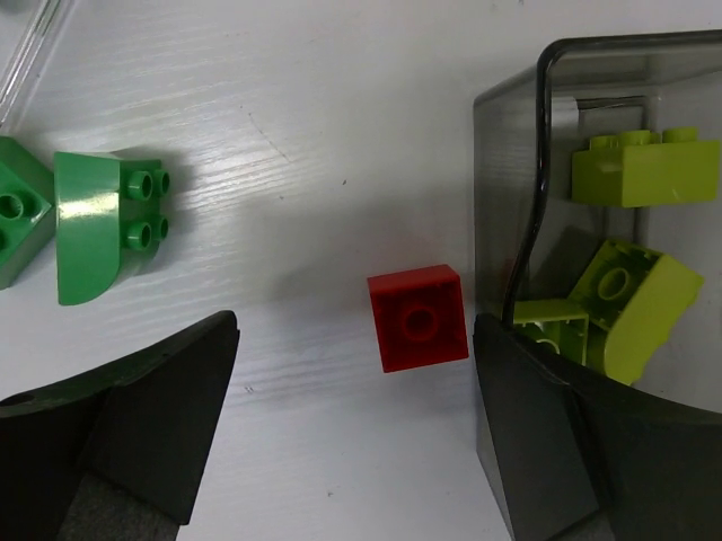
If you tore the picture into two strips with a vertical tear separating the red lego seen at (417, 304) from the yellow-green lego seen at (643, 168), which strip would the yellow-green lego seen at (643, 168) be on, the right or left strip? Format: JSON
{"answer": "right"}
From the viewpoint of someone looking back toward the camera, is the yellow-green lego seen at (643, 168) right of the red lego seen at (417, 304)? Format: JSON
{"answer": "no"}
